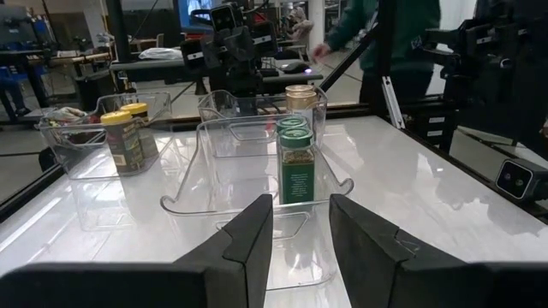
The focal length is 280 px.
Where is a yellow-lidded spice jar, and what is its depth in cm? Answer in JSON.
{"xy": [121, 127], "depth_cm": 48.8}
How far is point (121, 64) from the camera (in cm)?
104.5
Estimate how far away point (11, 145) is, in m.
3.177
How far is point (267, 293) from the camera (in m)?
0.268
